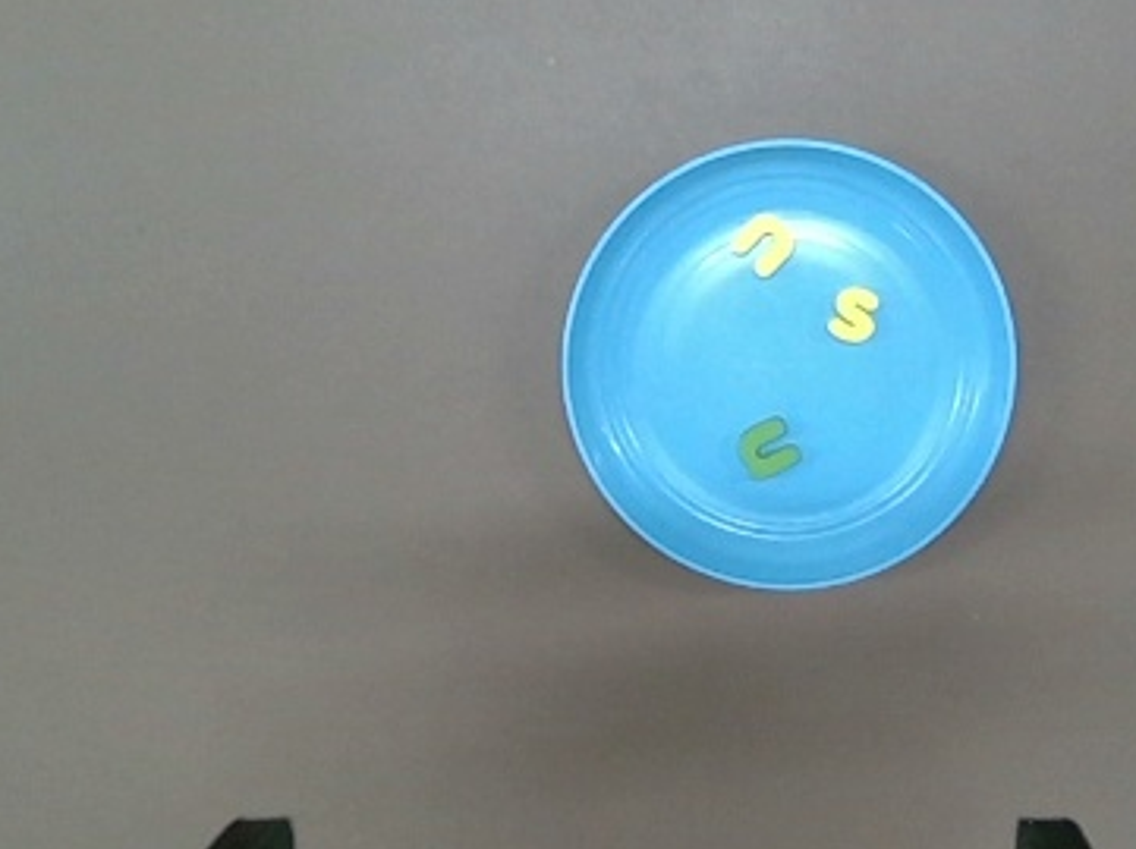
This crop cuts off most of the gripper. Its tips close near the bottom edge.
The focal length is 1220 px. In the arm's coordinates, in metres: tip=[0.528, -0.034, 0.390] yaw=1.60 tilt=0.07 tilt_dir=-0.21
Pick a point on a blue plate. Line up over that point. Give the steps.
Blue plate: pixel (785, 363)
Spot straight below the gripper: (727, 390)
Error right in the picture ~ 0.025 m
Error up in the picture ~ 0.011 m
Picture right, in the arm's axes = (cos(yaw), sin(yaw)) = (cos(1.60), sin(1.60)) = (-0.029, 1.000)
Picture up, in the arm's axes = (-sin(yaw), cos(yaw)) = (-1.000, -0.029)
Move = error right * picture right + error up * picture up = 0.025 * (-0.029, 1.000) + 0.011 * (-1.000, -0.029) = (-0.012, 0.025) m
New position = tip + move = (0.528, -0.034) + (-0.012, 0.025) = (0.516, -0.009) m
Length of the move = sqrt((-0.012)**2 + 0.025**2) = 0.028 m
Lined up before moving (within 0.02 m)? 0.028 >= 0.02, so no
